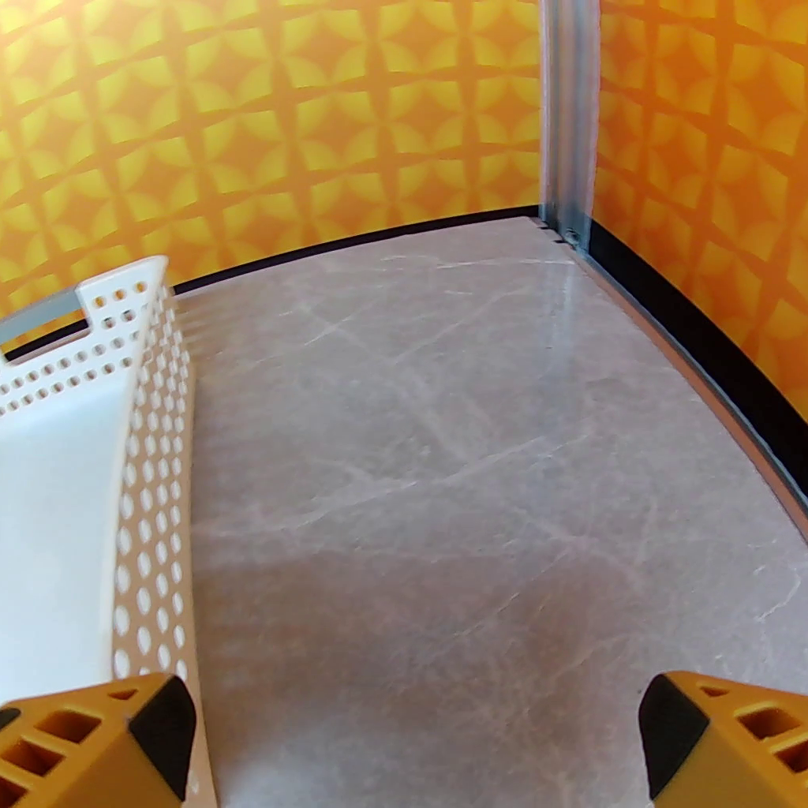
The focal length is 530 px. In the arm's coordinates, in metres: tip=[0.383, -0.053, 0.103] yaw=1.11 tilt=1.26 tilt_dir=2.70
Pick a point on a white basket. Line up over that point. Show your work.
White basket: at (43, 562)
Where the gripper would land: (430, 767)
Offset right in the image ≈ -0.204 m
Offset up in the image ≈ 0.083 m
Image right, in the arm's axes = (cos(yaw), sin(yaw)) = (cos(1.11), sin(1.11)) = (0.445, 0.896)
Image up, in the arm's axes = (-sin(yaw), cos(yaw)) = (-0.896, 0.445)
Move = offset right · image right + offset up · image up = -0.204 · (0.445, 0.896) + 0.083 · (-0.896, 0.445) = (-0.165, -0.146) m
New position = tip + move = (0.383, -0.053) + (-0.165, -0.146) = (0.218, -0.199) m
Distance to move = √((-0.165)² + (-0.146)²) = 0.220 m
Lined up already (within 0.02 m)? 0.220 ≥ 0.02, so no
